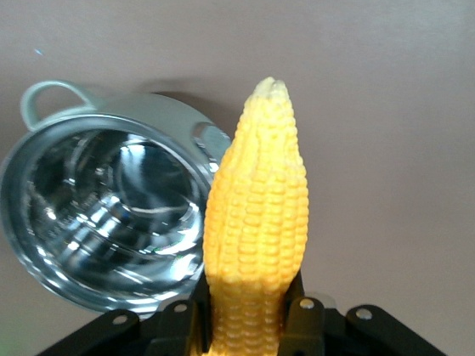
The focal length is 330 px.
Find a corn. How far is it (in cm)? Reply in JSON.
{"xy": [256, 228], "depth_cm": 12.0}
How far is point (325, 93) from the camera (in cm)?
41.8
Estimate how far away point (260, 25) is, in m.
0.40
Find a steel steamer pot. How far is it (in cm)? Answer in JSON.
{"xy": [104, 184], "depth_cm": 42.7}
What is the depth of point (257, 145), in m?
0.13
